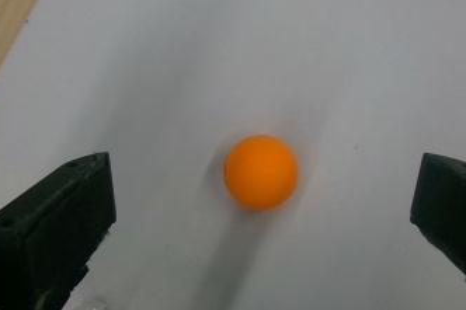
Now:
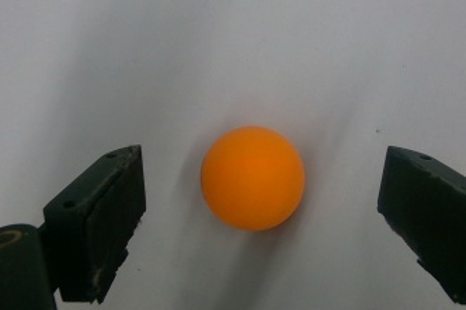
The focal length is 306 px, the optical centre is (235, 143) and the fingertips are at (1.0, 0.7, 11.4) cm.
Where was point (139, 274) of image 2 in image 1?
[167, 249]
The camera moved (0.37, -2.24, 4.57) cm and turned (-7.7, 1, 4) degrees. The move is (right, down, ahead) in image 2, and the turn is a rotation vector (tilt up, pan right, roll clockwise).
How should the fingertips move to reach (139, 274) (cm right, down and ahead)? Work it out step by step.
In image 1: (167, 249)
Lens distortion: small
Without the rotation = (167, 249) rotated by (7.7, -1, -4) degrees = (170, 210)
Disparity in y = 210 - 274 = -64 px
Pixels from centre = 210 - 143 = 67 px
Depth = (focal length × move down - pixels from centre × move ahead) / disparity = (306 × (-2.24) - 67 × 4.57) / (-64) = (-685.44 - 306.19) / (-64) = -991.63 / (-64) = 15.5 cm
Right of the camera = (x - centre x) × depth / focal length = (139 - 235) × 15.5 / 306 = -4.9 cm
Down from the camera = (y - centre y) × depth / focal length = (274 - 143) × 15.5 / 306 = 6.6 cm
From the fingertips = (right, down, depth) - fingertips = (-4.9, 6.6, 15.5) - (1.0, 0.7, 11.4) = (-5.9, 5.9, 4.1) cm
Between the fingers? no
